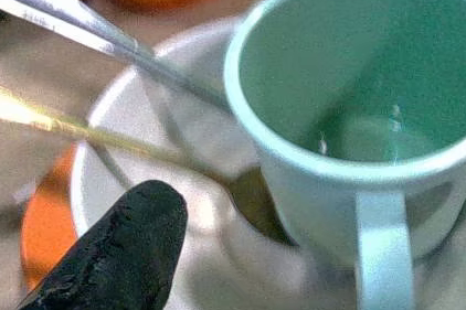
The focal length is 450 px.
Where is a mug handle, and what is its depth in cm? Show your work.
Position in the image: (384, 259)
Edge pixels: (355, 273), (412, 269)
Size in pixels = sqrt((412 - 355)**2 + (273 - 269)**2) = 57 px
True size ~ 1.3 cm
Distance = focal length * true size / size in pixels = 450 * 1.3 / 57 = 10.3 cm
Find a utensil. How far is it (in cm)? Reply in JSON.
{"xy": [53, 14], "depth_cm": 15.1}
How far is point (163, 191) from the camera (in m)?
0.092
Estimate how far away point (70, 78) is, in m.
0.260
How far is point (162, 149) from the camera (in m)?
0.174
